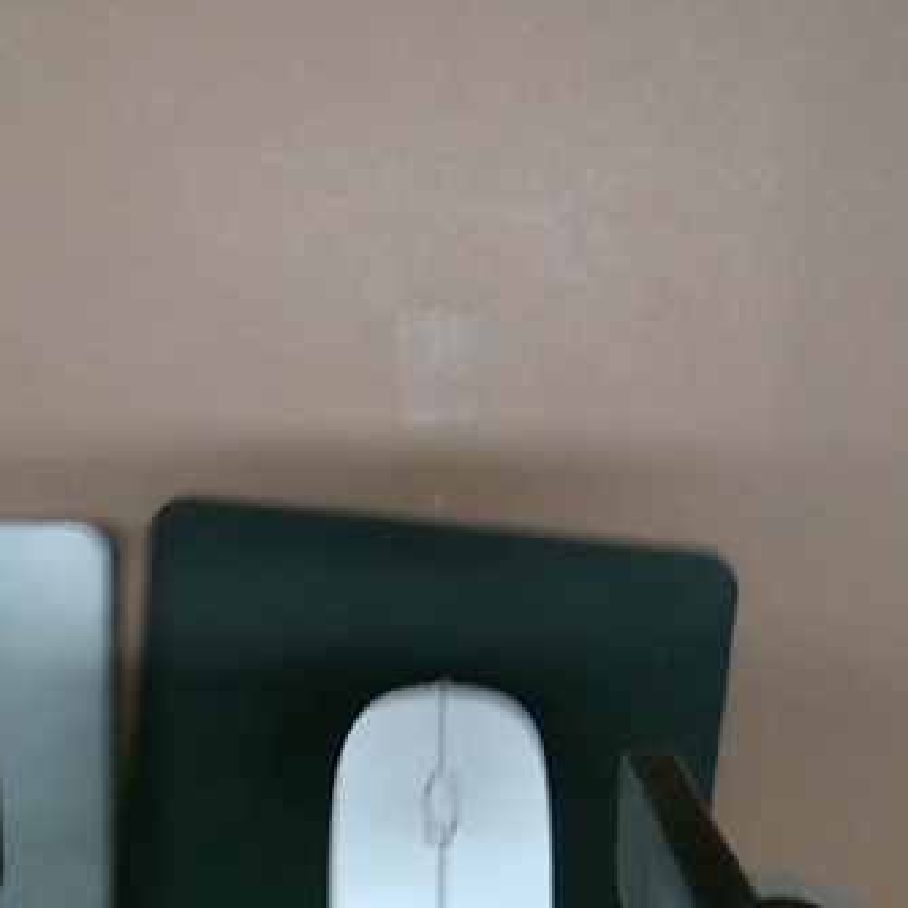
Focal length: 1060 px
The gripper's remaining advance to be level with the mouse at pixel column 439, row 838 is 10 centimetres.
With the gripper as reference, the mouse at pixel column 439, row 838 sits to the right.
